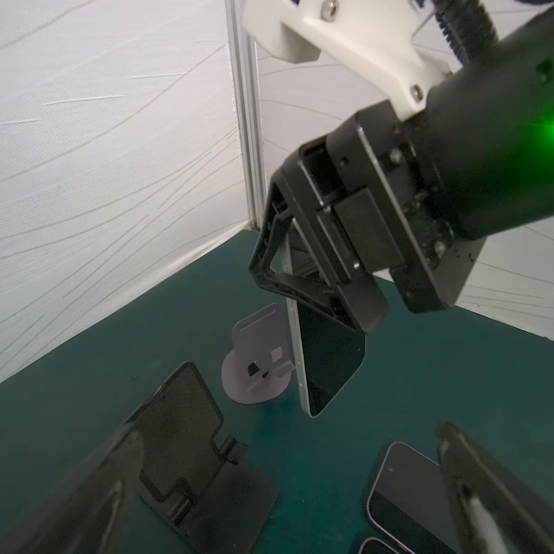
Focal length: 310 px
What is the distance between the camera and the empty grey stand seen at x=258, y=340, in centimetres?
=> about 31.1 cm
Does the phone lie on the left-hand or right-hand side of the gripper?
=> right
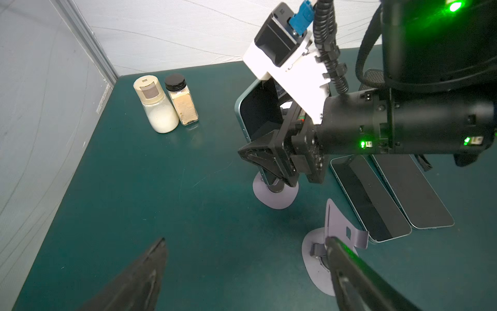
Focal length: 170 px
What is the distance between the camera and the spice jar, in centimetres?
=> about 38.8 cm
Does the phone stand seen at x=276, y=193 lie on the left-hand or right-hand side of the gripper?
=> right
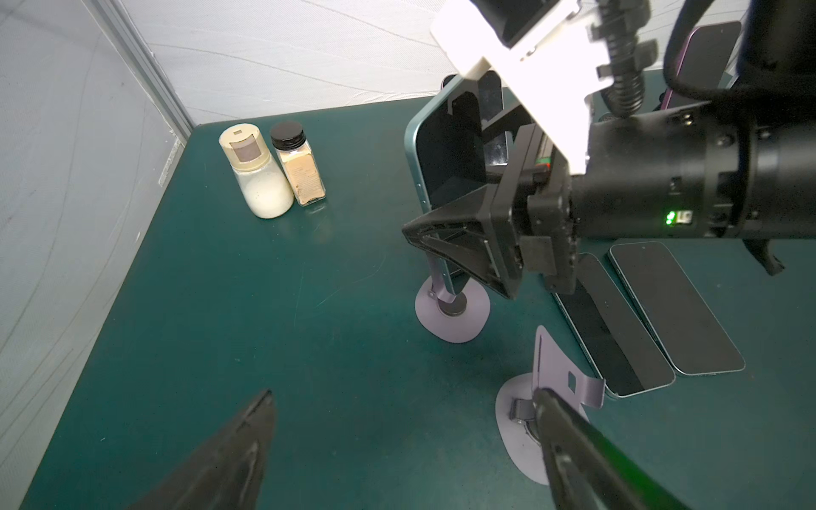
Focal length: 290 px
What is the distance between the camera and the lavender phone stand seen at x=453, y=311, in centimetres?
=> about 32.5 cm
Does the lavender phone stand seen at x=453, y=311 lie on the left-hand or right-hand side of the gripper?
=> right
